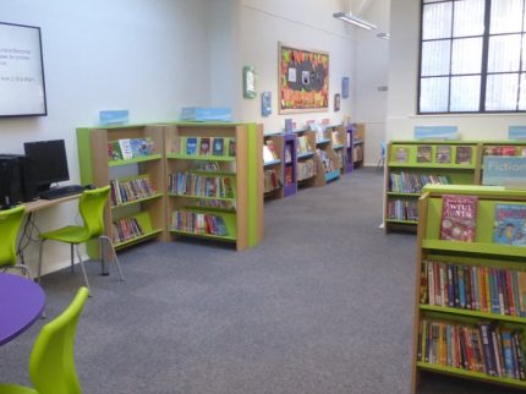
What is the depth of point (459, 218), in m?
2.602
